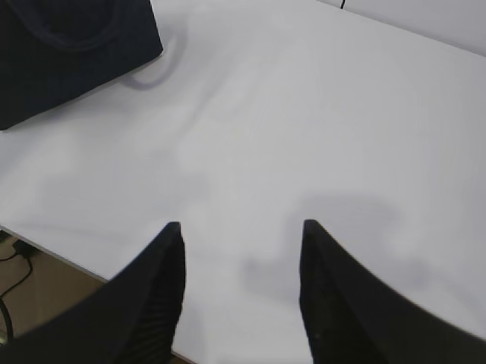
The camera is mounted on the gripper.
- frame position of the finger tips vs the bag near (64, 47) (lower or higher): Lower.
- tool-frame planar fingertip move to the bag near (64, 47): Left 177 mm, up 26 mm.
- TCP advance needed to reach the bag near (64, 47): 312 mm.
